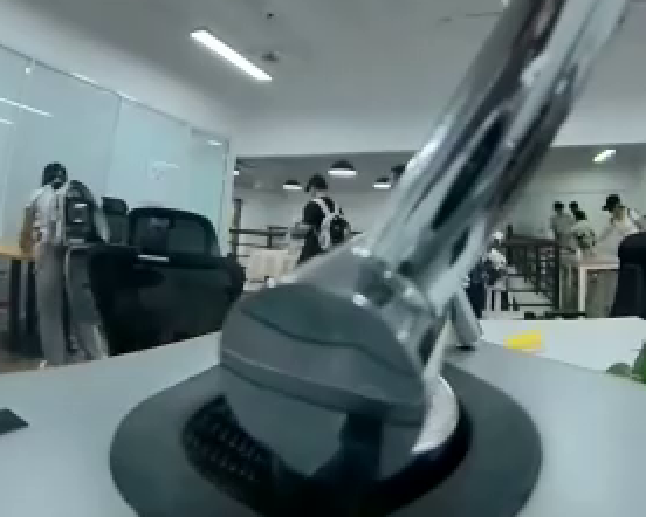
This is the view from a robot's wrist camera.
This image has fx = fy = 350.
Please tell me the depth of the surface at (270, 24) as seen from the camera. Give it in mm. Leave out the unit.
3658
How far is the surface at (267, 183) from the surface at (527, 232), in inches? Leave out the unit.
150.4
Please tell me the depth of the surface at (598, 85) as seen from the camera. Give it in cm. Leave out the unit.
314.7
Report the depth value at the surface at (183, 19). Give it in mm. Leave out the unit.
3489
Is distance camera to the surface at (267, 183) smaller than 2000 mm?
nope
